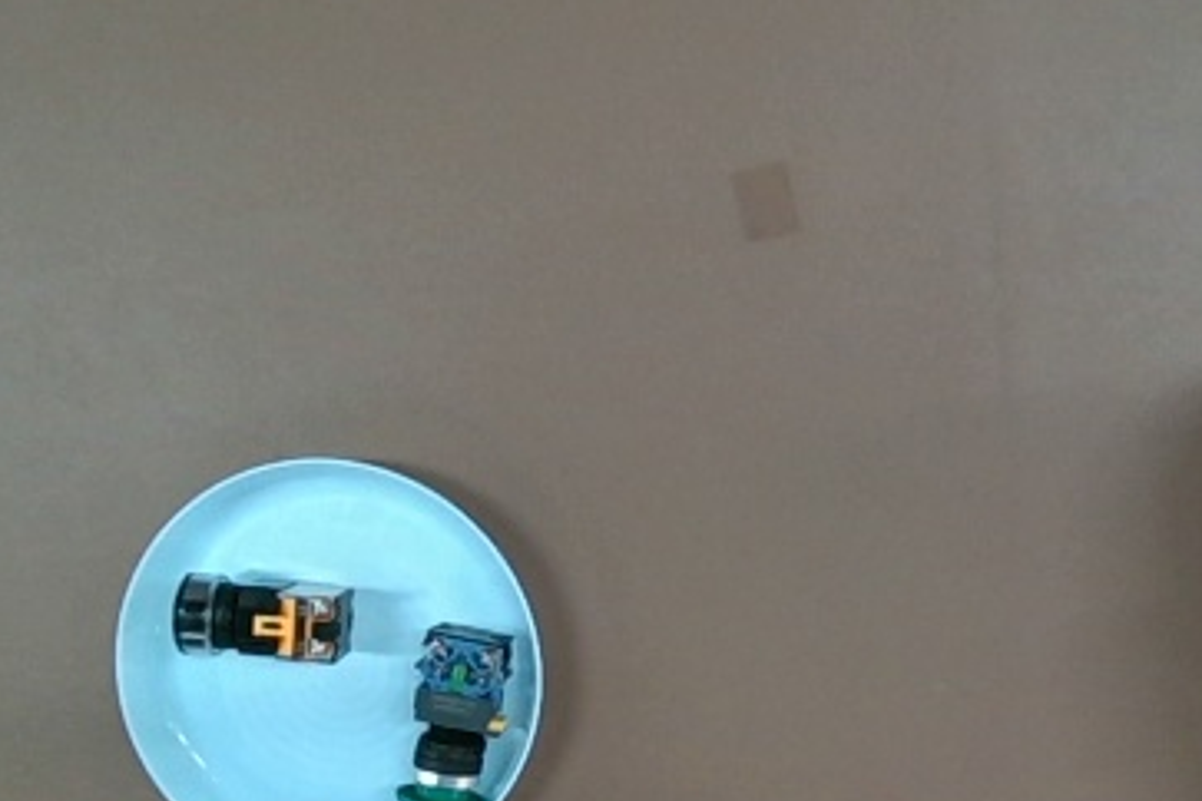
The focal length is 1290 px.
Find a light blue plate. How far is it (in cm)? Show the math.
Pixel: (279, 756)
Edge pixels: (117, 670), (538, 670)
Size in the image = 538 − 117 = 421 px
Actual size ≈ 18.4 cm
Distance = focal length × actual size / size in the image = 1290 × 18.4 / 421 = 56.4 cm
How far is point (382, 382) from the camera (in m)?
0.553
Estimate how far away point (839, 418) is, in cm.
55.1
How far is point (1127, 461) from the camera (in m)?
0.550
